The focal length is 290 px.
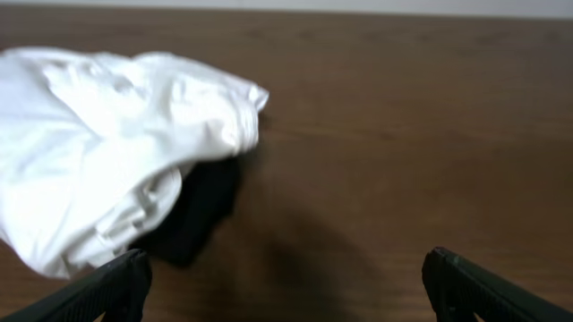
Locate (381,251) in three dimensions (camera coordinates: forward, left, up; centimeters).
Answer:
(23.4, -7.6, -7.3)

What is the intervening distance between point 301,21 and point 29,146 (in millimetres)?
459

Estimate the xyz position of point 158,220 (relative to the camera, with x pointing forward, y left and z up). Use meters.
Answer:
(0.175, 0.079, -0.036)

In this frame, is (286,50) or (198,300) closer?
(198,300)

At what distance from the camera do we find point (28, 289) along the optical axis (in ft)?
0.67

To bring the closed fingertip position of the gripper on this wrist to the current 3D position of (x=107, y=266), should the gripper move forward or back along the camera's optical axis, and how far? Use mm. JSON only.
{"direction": "back", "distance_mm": 18}

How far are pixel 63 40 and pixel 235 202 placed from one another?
410mm

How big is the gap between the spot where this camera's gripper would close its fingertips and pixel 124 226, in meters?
0.11

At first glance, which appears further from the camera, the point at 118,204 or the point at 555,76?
the point at 555,76

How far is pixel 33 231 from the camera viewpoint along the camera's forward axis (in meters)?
0.15

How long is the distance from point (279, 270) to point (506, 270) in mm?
179

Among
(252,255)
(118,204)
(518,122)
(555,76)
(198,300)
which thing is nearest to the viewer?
(118,204)

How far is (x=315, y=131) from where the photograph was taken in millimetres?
326

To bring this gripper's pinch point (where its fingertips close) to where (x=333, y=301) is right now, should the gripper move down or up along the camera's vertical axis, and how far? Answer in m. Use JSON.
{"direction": "down", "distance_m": 0.067}

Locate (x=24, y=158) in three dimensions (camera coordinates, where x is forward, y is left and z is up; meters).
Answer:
(0.165, 0.151, 0.002)

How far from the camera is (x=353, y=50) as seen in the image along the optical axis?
1.496ft

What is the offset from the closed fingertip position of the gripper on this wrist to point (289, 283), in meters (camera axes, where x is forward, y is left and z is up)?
(0.119, -0.002, -0.057)

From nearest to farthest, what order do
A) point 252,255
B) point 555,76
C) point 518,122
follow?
point 252,255, point 518,122, point 555,76

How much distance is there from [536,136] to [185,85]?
15.35 inches

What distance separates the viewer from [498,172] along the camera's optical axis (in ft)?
0.97

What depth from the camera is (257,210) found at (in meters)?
0.25

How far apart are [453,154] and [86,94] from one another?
1.157ft

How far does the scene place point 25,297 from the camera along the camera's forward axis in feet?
0.65

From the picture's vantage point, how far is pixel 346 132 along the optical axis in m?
0.33

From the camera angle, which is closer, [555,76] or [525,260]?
[525,260]

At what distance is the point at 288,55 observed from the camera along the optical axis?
436mm

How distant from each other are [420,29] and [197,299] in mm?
557
